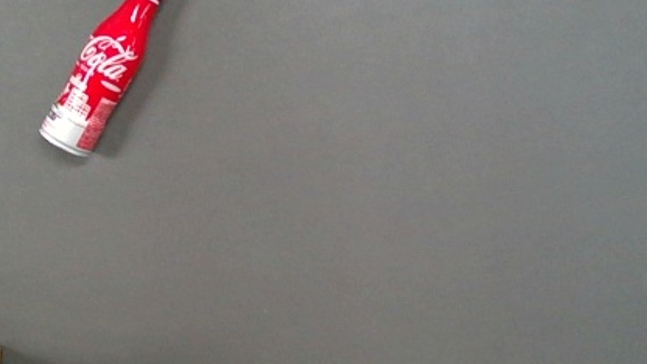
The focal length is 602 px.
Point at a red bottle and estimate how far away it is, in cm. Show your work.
Pixel: (103, 62)
Opposite edges: (84, 48), (134, 75)
Apparent size = sqrt((134 - 84)**2 + (75 - 48)**2) = 57 px
Real size ~ 5.2 cm
Distance from the camera = focal length * real size / apparent size = 602 * 5.2 / 57 = 54.9 cm
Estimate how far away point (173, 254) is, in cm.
64.7
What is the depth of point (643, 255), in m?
0.651
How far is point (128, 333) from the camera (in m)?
0.665
